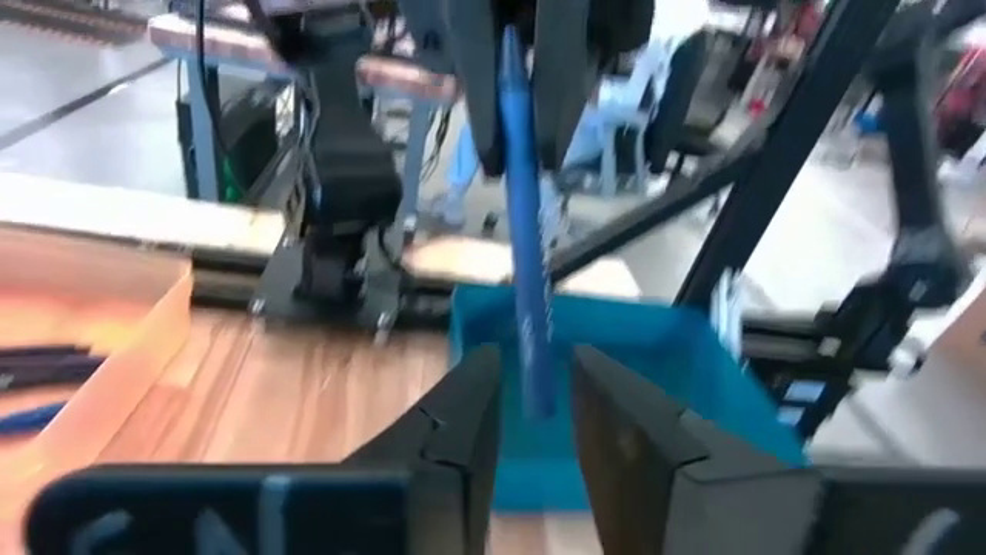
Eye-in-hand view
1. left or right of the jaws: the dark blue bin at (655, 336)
Right, no doubt.
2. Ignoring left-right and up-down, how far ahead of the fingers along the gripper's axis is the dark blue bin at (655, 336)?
Estimated 356 mm.
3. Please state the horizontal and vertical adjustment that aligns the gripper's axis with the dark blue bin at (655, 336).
It's 148 mm right and 167 mm down in the gripper's frame.
